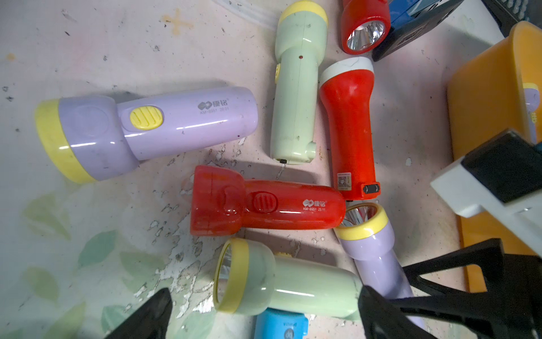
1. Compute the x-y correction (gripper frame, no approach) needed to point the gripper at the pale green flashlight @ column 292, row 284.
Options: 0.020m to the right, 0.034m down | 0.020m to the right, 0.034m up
0.020m to the right, 0.034m down
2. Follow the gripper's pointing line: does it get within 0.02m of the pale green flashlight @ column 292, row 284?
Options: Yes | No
No
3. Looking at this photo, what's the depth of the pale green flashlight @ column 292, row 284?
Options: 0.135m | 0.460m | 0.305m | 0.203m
0.135m
